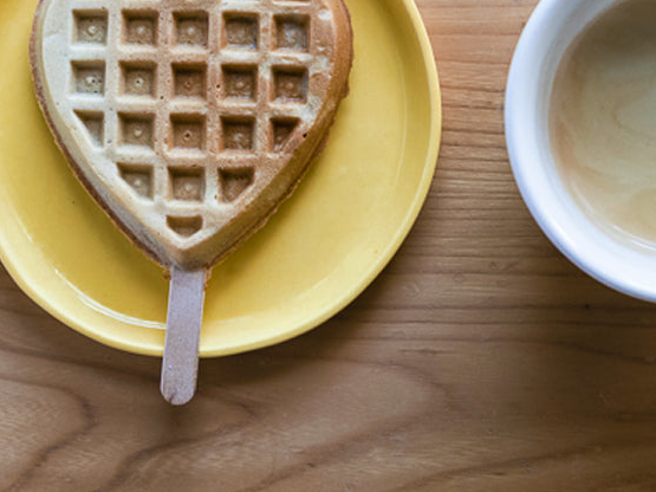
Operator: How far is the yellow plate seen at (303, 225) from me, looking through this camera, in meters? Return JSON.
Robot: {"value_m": 0.356}
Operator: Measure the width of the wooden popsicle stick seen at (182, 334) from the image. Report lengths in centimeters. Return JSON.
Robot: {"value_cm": 0.8}
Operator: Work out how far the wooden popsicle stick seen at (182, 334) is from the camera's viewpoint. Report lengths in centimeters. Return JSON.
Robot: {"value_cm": 34.0}
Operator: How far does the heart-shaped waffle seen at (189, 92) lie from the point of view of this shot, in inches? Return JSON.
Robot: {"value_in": 14.0}
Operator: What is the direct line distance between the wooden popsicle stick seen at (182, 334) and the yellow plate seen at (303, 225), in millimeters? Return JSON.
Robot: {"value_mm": 47}
